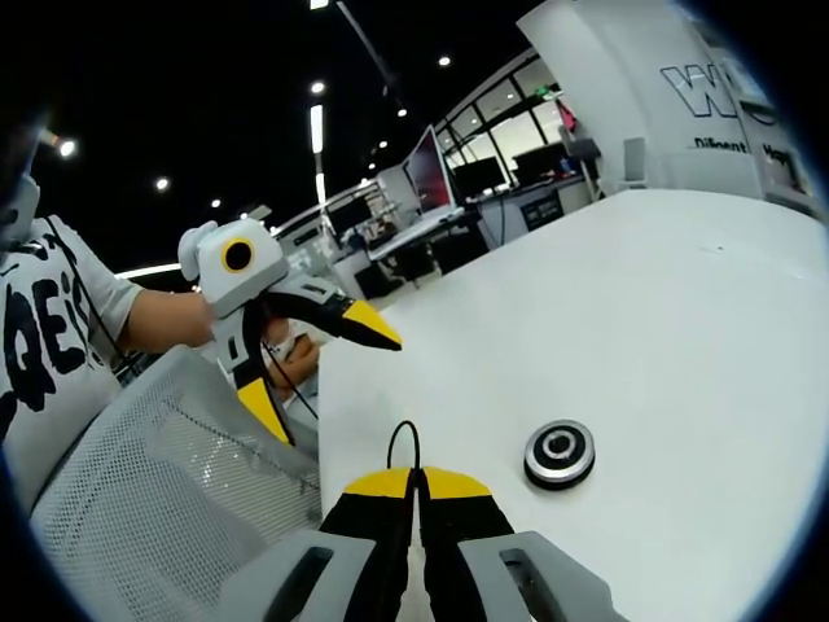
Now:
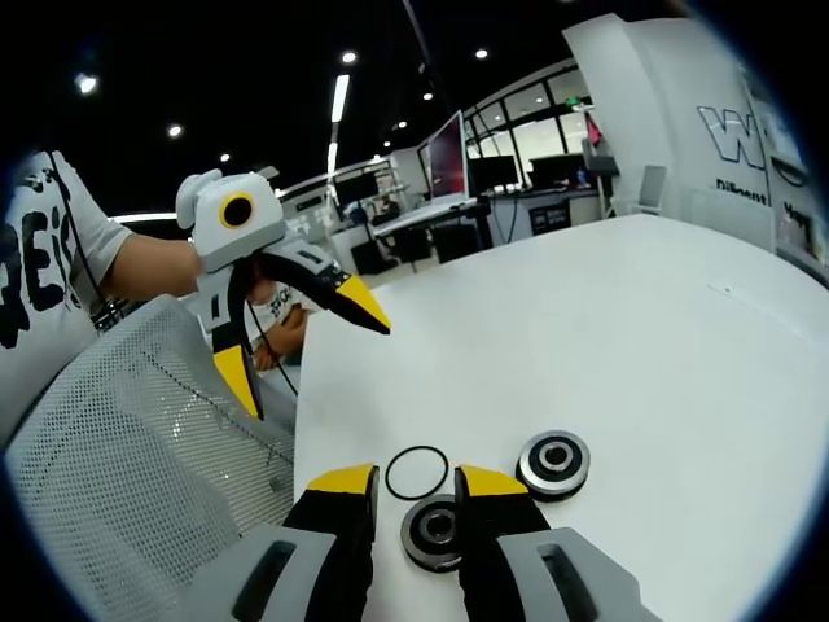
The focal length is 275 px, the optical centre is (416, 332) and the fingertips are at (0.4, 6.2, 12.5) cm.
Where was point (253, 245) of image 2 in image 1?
[258, 286]
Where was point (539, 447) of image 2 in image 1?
[543, 438]
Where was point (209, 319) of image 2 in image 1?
[228, 360]
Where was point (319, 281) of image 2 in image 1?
[326, 310]
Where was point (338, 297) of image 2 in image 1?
[346, 322]
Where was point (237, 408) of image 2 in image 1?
[265, 443]
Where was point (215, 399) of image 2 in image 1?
[242, 439]
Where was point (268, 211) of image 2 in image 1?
[268, 251]
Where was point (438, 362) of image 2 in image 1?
[449, 370]
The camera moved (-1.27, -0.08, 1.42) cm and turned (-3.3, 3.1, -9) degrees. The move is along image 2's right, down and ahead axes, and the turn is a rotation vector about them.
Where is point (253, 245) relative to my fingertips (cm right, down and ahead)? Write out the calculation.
Match in image 1: (258, 286)
Lens distortion: too large to triangulate
Estimated depth ~ 18.3 cm
Right of the camera ~ -13.0 cm
Down from the camera ~ -6.9 cm
From the fingertips = (right, down, depth) - fingertips = (-13.0, -6.9, 18.3) - (0.4, 6.2, 12.5) = (-13.4, -13.1, 5.8) cm
Would closing now pinch that exact spot? no
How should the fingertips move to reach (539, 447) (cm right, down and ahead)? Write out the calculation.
Match in image 1: (543, 438)
Lens distortion: too large to triangulate
Estimated depth ~ 13.5 cm
Right of the camera ~ 7.0 cm
Down from the camera ~ 6.5 cm
From the fingertips = (right, down, depth) - fingertips = (7.0, 6.5, 13.5) - (0.4, 6.2, 12.5) = (6.6, 0.3, 1.0) cm
Would closing now pinch that exact spot? no
